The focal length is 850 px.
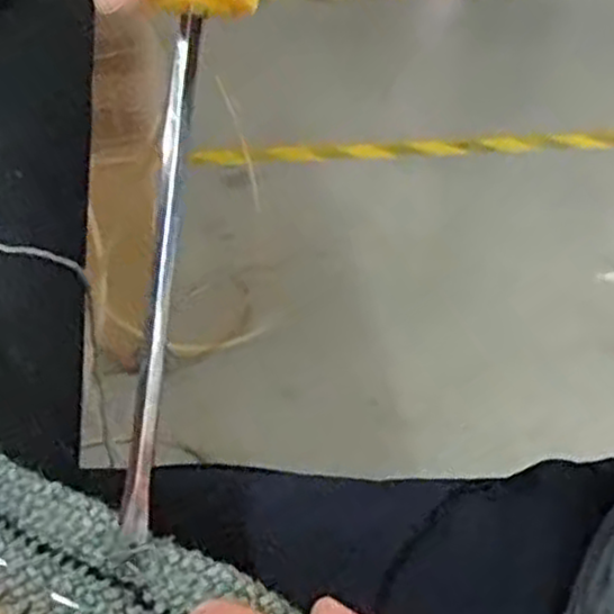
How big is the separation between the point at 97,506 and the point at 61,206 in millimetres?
470

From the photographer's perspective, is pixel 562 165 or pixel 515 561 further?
pixel 562 165

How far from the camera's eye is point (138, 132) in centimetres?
104.6

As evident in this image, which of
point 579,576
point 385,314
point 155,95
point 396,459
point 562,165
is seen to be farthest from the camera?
point 562,165

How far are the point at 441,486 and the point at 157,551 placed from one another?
32.0 cm

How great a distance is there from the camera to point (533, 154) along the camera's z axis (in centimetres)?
184.8

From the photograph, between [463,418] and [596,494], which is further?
[463,418]

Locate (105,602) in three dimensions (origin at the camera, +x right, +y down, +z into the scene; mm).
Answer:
(-53, 77, 220)

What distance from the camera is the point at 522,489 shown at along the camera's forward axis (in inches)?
19.90

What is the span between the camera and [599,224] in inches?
66.97

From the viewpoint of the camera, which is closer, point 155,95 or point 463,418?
point 155,95

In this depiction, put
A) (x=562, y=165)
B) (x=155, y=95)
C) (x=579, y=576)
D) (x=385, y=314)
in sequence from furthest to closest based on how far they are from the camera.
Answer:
(x=562, y=165)
(x=385, y=314)
(x=155, y=95)
(x=579, y=576)

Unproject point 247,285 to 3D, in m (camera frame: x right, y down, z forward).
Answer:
(-0.107, -0.040, 1.499)

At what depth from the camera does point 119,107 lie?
39.60 inches

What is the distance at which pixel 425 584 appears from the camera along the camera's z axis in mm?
473

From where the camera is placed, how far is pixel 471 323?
5.147 feet

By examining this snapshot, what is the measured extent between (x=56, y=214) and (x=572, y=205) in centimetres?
130.0

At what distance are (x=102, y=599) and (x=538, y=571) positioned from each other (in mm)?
301

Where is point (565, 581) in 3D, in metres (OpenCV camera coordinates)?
(0.126, 0.136, 0.455)

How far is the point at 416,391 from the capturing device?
147.2cm

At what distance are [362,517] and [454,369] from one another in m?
1.018

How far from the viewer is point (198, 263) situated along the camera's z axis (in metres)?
1.481

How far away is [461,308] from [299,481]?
1079mm
